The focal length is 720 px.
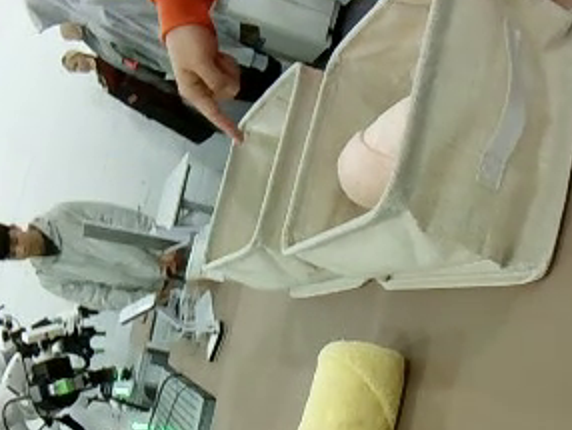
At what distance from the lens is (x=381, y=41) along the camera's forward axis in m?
0.68

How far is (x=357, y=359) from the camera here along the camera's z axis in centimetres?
60.5

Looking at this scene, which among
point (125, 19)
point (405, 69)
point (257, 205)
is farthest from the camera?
point (125, 19)

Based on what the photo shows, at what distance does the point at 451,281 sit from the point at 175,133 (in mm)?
4620

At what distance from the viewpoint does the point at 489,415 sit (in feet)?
1.60

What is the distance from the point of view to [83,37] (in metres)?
2.86

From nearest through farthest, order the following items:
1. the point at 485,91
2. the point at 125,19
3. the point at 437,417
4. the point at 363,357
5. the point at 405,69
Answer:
1. the point at 485,91
2. the point at 437,417
3. the point at 363,357
4. the point at 405,69
5. the point at 125,19

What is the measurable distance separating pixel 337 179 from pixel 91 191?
432.0cm

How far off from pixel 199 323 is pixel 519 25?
2.08 m

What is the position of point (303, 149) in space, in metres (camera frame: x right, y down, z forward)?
(0.017, -0.068, 0.750)

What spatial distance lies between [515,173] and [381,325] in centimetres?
28.2

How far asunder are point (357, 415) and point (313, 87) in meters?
0.35

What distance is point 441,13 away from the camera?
1.514ft

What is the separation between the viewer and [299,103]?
76.5cm

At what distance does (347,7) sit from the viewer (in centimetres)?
437.1

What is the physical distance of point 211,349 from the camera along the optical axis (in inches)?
89.17

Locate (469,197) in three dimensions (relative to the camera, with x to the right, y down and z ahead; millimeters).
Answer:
(118, -13, 463)

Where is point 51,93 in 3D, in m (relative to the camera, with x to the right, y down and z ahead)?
(-1.629, -0.873, 4.859)

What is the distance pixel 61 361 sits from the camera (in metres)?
1.21

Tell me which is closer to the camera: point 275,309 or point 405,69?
point 405,69

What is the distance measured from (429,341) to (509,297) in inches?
4.54

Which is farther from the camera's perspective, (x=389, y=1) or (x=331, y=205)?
(x=331, y=205)

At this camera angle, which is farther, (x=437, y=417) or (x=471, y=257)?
(x=437, y=417)
